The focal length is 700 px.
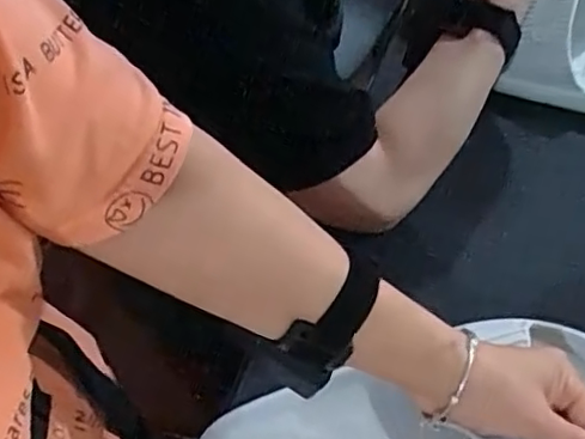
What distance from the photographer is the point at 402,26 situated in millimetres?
773

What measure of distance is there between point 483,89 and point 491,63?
0.072ft

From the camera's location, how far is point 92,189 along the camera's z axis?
0.29 meters

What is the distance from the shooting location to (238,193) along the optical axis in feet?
1.09

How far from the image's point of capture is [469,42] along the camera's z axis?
532mm

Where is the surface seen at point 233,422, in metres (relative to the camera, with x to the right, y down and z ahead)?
(-0.038, 0.132, 0.446)

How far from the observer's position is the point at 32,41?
0.26 metres

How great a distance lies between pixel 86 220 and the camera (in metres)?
0.30

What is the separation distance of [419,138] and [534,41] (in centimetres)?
21.2

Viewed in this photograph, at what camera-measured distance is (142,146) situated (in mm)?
301

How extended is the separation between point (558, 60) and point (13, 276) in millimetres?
527

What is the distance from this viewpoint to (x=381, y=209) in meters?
0.53

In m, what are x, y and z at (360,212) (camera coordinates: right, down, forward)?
(0.052, -0.005, 0.528)

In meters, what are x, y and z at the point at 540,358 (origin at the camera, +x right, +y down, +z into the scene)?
(0.140, 0.079, 0.392)

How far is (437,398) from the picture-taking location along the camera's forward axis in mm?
388
